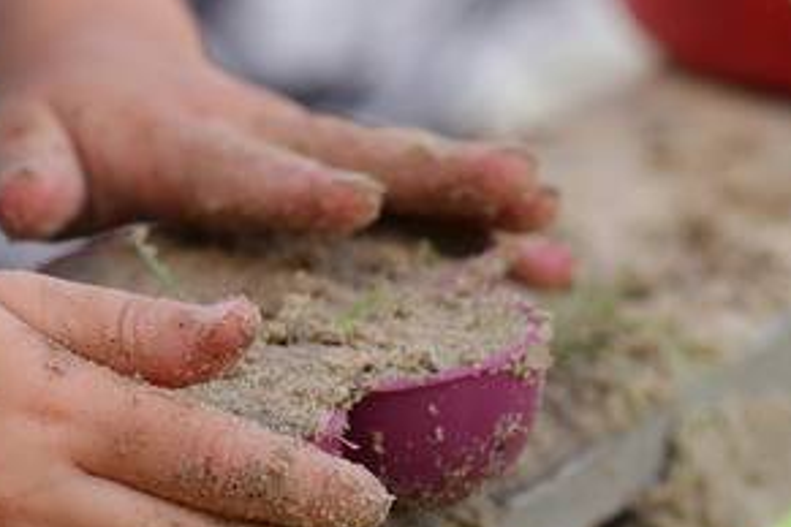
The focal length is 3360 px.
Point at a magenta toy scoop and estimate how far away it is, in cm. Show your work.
Position in the image: (447, 422)
Edges: (330, 452), (542, 378)
Size in pixels = sqrt((542 - 330)^2 + (452 - 378)^2) = 225 px
Real size ≈ 3.9 cm
Depth = focal length * real size / size in pixels = 3360 * 3.9 / 225 = 58.2 cm
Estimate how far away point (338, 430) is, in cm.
56.4
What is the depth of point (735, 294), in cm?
74.3
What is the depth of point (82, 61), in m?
0.714
